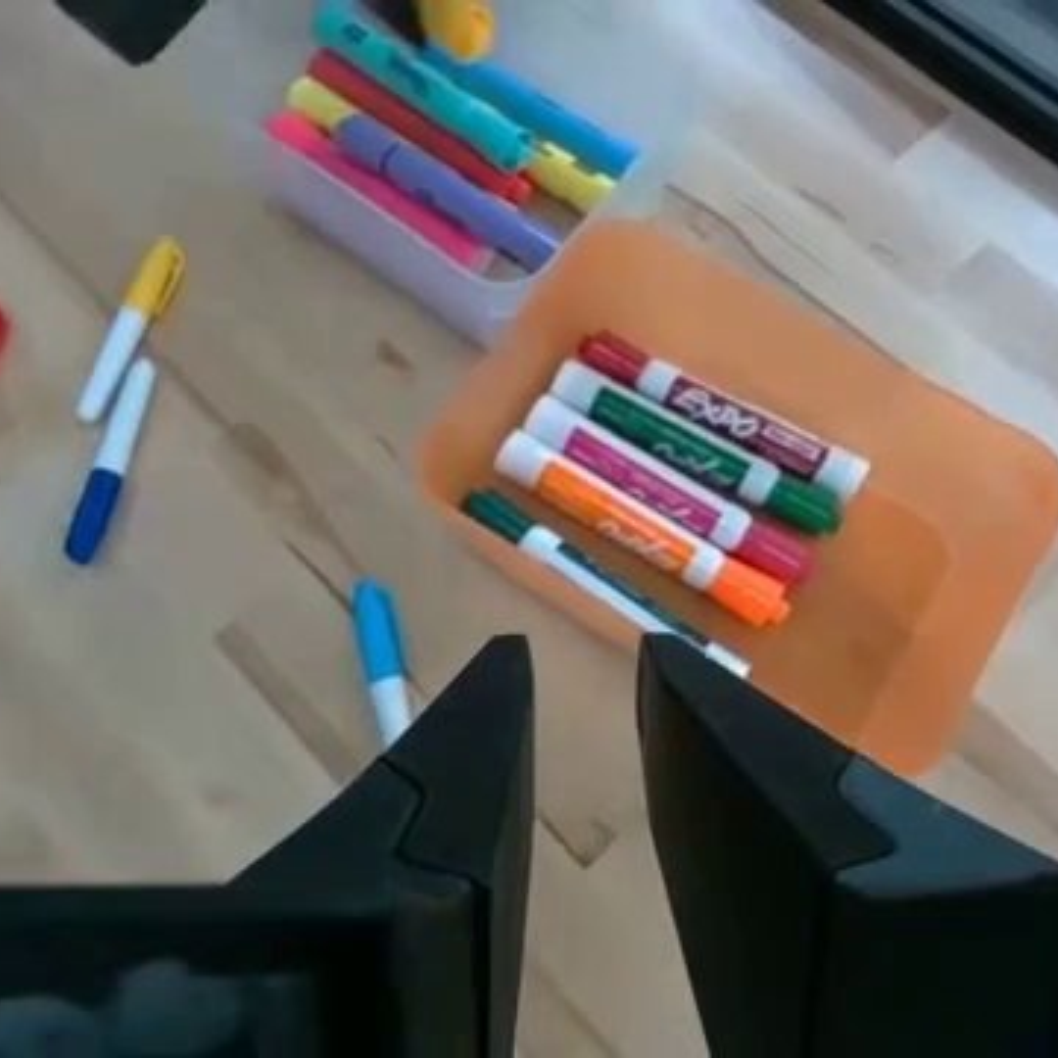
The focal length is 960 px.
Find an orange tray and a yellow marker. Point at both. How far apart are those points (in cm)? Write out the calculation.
Orange tray: pixel (874, 662), depth ≈ 35.2 cm
Yellow marker: pixel (580, 186), depth ≈ 40.6 cm
Offset in the image plane ≈ 22.1 cm
Depth offset = 40.6 − 35.2 = 5.4 cm
Straight-line distance = √(offset in the image plane² + depth offset²) = √(22.1² + 5.4²) = 22.8 cm
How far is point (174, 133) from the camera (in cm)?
44.4
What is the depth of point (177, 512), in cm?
37.9
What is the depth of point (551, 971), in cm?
31.9
